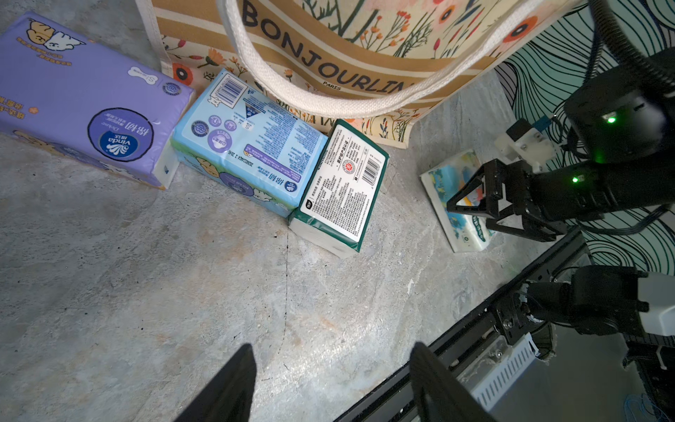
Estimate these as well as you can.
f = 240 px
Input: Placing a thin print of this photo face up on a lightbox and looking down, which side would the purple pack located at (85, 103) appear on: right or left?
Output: left
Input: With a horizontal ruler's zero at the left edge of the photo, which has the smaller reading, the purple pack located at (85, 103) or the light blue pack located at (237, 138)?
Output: the purple pack
